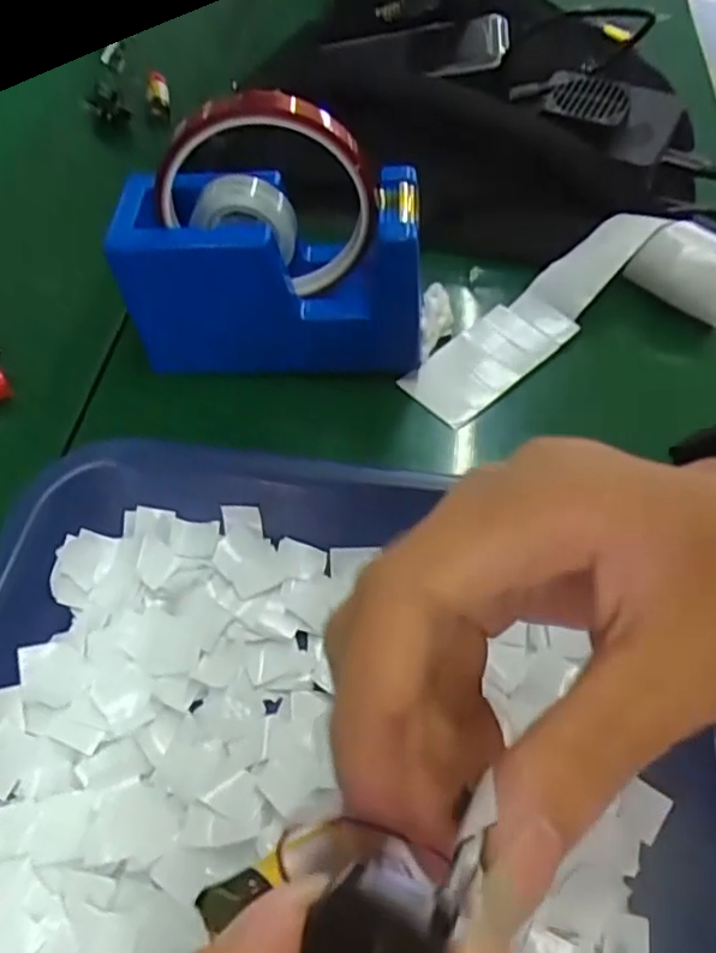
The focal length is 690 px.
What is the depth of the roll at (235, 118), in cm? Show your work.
Opposite edges: (174, 130), (371, 233)
Actual size ≈ 9.0 cm
Size in the image = √((371 - 174)² + (233 - 130)²) = 222 px
Distance = focal length · actual size / size in the image = 690 · 9.0 / 222 = 28.0 cm
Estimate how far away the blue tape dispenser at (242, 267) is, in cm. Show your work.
Opposite edges: (106, 259), (419, 252)
Actual size ≈ 14.0 cm
Size in the image = √((419 - 106)² + (259 - 252)²) = 313 px
Distance = focal length · actual size / size in the image = 690 · 14.0 / 313 = 30.9 cm
